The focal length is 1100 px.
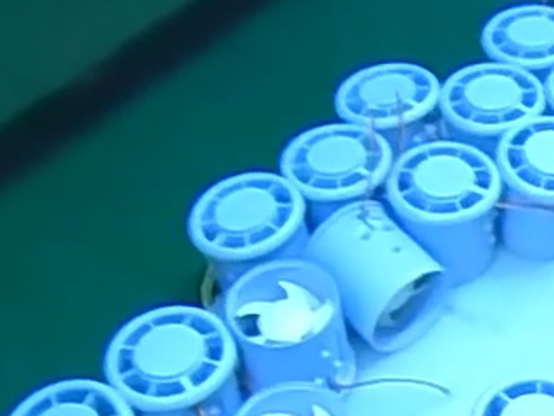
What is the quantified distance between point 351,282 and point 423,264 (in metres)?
0.04

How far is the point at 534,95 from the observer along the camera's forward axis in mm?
581

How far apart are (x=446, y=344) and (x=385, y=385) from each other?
50 millimetres

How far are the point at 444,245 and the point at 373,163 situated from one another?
5.9 cm

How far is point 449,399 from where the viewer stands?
0.52 m

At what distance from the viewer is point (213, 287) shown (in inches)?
23.34

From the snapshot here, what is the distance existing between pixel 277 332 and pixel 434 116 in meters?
0.16

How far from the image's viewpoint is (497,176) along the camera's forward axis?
1.800 feet

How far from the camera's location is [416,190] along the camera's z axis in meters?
0.54

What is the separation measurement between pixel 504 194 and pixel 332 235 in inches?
3.53

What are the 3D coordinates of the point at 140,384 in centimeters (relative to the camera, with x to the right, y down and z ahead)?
(-5.9, 7.7, 48.8)

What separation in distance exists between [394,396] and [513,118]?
0.16 meters

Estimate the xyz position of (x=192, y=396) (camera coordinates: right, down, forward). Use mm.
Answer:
(-36, 82, 481)

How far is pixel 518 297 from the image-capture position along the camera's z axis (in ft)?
1.83

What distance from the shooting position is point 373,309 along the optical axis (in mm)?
528

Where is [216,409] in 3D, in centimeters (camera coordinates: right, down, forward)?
(-2.7, 9.0, 49.3)

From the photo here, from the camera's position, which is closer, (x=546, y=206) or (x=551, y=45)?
(x=546, y=206)

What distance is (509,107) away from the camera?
57.6cm

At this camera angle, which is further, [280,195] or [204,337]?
[280,195]

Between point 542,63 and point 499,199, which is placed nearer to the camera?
point 499,199

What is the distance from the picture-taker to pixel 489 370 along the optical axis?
0.54 meters
